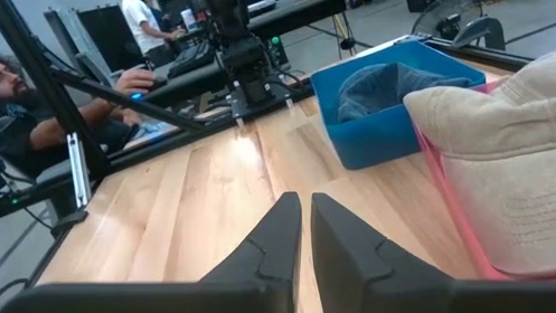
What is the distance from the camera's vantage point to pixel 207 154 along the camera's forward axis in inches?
26.34

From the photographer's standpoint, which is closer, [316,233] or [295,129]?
[316,233]

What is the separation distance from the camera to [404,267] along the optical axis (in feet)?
0.210

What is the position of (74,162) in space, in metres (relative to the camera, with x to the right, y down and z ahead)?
(-0.395, 0.012, 0.693)

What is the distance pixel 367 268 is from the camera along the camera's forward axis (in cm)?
6.5

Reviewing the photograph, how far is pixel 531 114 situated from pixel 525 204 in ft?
0.192

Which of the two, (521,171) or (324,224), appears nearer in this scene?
(324,224)

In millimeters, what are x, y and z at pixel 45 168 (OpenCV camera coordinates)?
(-529, 27, 811)

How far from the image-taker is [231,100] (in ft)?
2.660

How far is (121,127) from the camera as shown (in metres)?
0.836

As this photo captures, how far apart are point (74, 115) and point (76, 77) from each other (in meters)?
0.078

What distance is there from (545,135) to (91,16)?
4.783m

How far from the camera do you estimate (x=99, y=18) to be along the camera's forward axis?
13.416 ft

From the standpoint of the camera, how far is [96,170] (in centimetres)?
74.8

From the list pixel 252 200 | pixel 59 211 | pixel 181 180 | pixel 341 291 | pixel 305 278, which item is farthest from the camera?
pixel 59 211

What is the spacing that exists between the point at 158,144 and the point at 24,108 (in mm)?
347

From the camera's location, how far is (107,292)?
3.4cm

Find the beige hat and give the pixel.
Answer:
(544,161)
